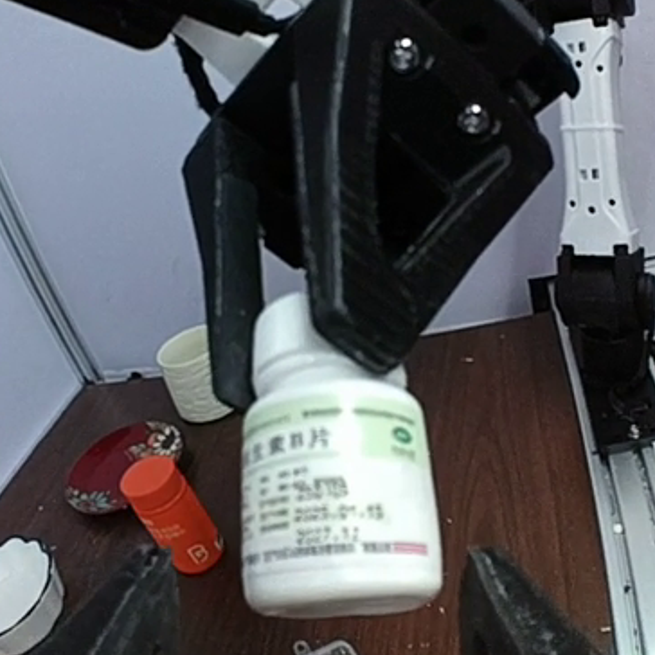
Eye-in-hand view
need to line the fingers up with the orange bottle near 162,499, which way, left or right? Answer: The orange bottle near 162,499? left.
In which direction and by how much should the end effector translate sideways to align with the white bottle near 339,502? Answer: 0.2 cm to the right, more or less.
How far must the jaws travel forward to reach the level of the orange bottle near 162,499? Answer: 27.5 cm ahead.
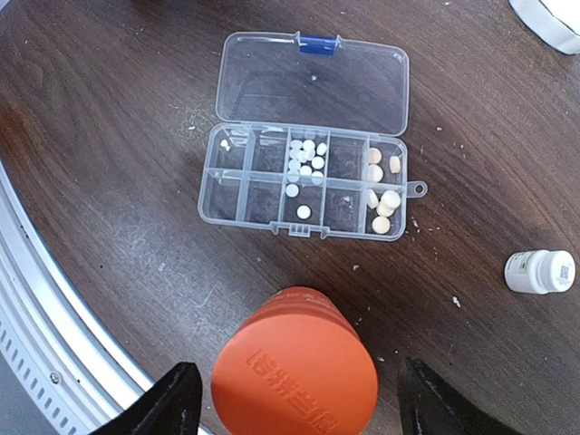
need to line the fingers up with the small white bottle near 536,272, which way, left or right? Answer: The small white bottle near 536,272? right.
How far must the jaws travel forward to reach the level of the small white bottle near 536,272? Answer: 6.1 cm ahead.
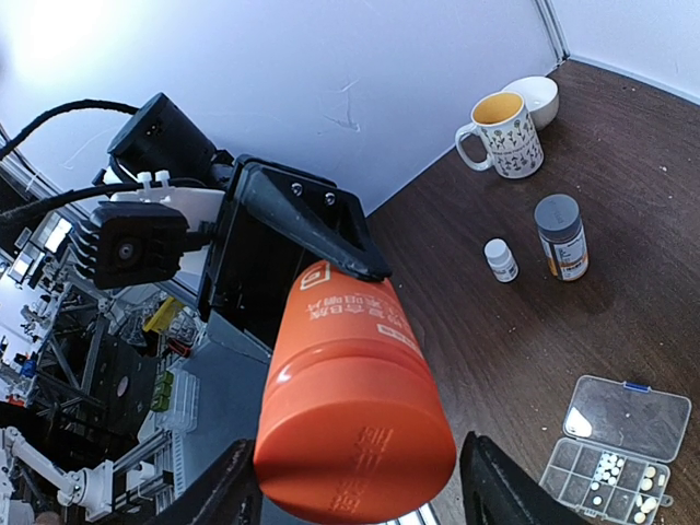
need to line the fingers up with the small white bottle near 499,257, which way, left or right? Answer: The small white bottle near 499,257? right.
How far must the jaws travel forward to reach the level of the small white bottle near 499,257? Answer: 33.7 cm ahead.
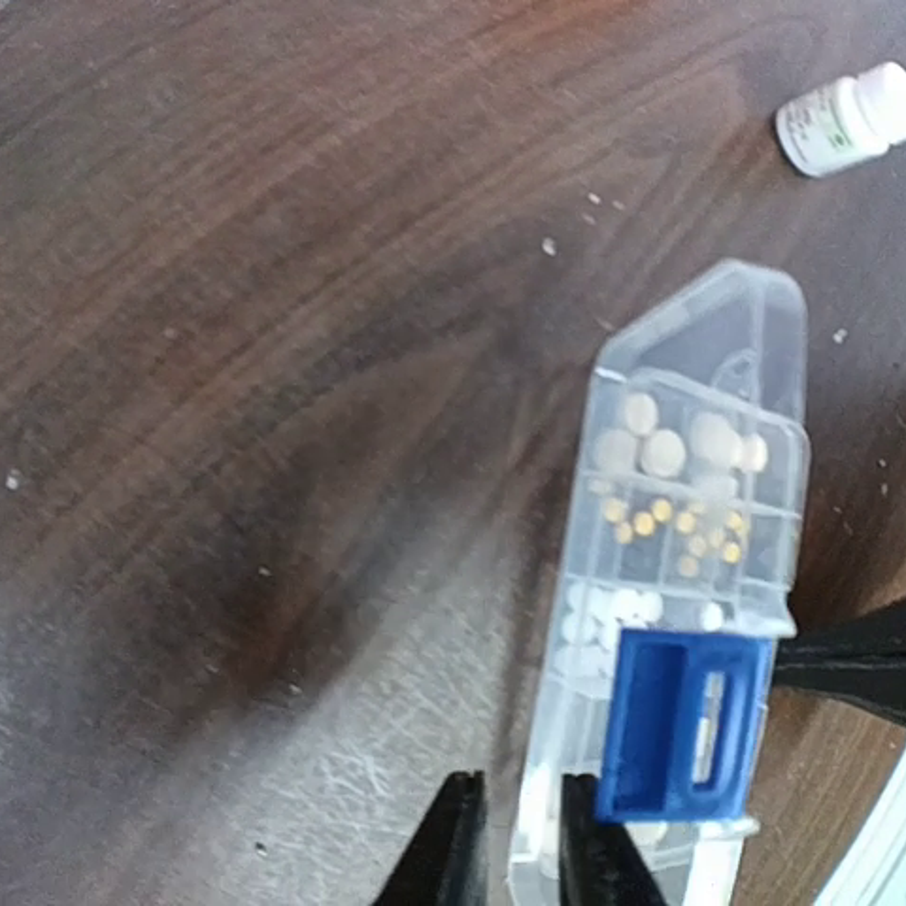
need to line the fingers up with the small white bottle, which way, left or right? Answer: The small white bottle? right.
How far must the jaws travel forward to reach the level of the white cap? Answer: 12.9 cm ahead.
